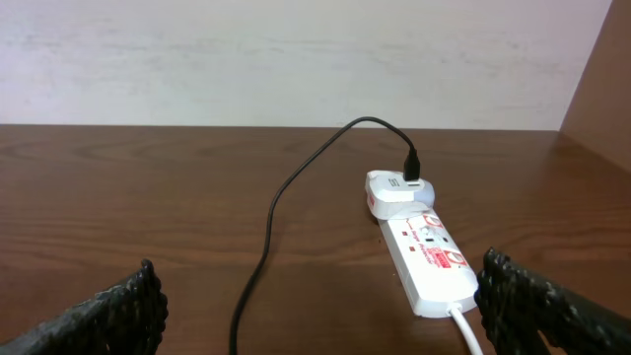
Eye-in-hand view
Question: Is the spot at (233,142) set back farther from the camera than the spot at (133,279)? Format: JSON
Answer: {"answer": true}

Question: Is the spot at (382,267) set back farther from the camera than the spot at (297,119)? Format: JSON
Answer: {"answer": false}

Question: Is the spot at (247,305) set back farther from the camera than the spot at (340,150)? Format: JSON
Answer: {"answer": false}

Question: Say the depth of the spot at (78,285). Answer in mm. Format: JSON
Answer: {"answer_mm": 289}

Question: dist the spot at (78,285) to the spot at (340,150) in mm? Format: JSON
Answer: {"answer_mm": 390}

